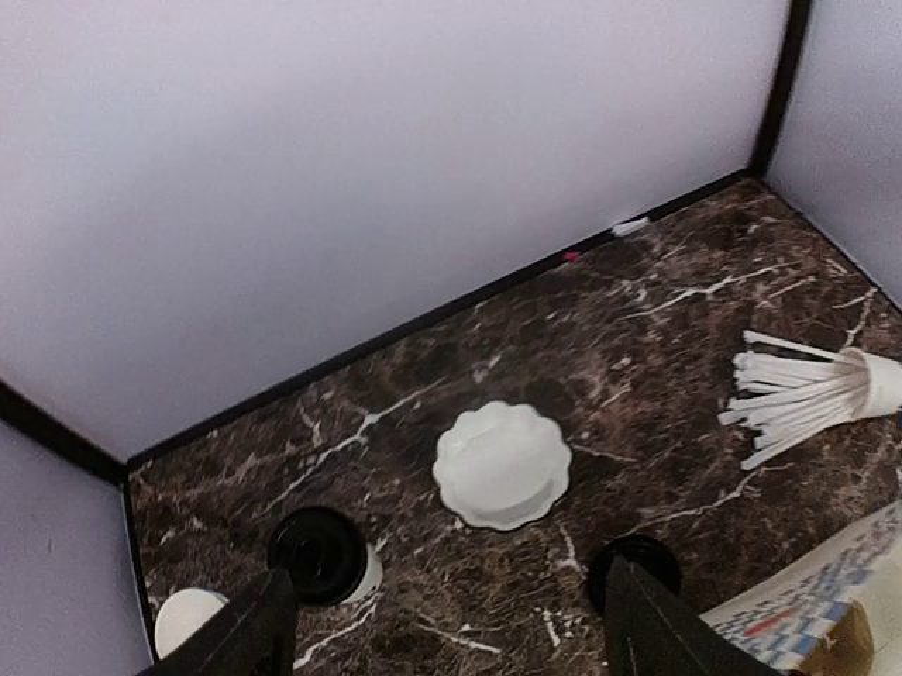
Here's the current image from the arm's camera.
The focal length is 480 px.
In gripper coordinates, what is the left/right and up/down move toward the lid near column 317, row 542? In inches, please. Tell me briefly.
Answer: You'd move 4.0 inches left and 8.3 inches down.
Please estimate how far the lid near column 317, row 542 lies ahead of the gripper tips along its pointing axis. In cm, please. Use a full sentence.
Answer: Depth-wise, along the approach, the lid near column 317, row 542 lies in front of the fingers by 20.1 centimeters.
